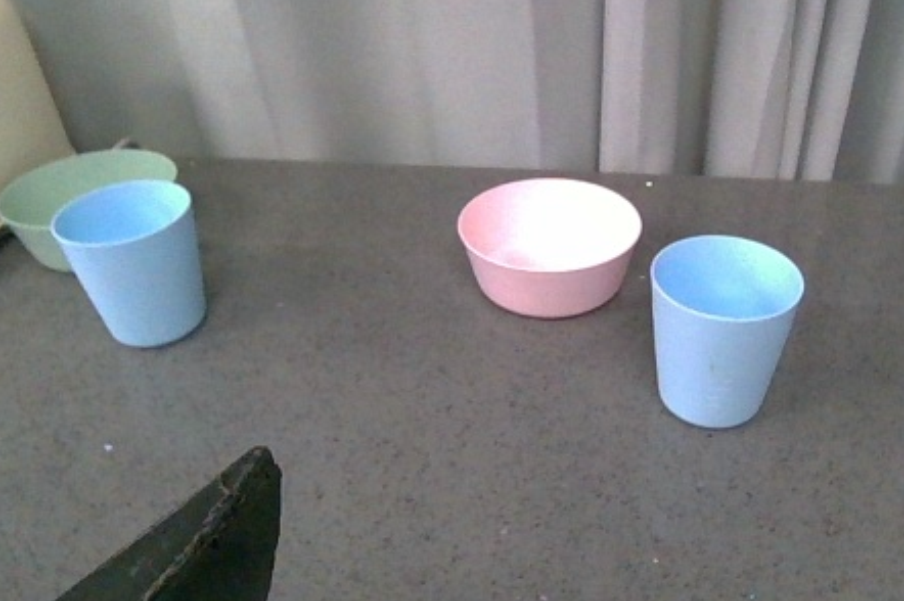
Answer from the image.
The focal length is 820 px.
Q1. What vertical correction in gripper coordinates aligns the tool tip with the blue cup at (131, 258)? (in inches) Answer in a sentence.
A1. The up/down offset of the blue cup at (131, 258) from the tool axis, in gripper coordinates, is 5.9 inches down.

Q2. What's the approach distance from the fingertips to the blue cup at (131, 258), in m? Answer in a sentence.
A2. The axial distance from the jaws to the blue cup at (131, 258) is 0.330 metres.

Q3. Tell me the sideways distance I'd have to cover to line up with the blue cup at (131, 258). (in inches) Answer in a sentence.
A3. The left-right offset of the blue cup at (131, 258) with respect to the end effector is 9.7 inches left.

